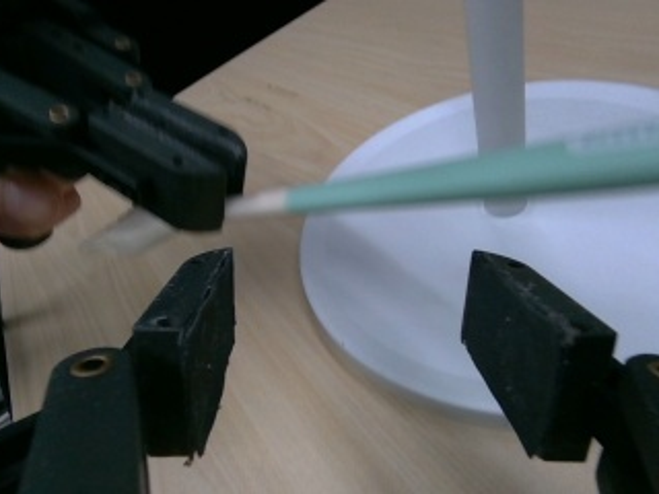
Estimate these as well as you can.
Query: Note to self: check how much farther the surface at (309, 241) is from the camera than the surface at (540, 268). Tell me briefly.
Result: Measured from the camera, the surface at (309, 241) sits behind the surface at (540, 268) by 52 millimeters.
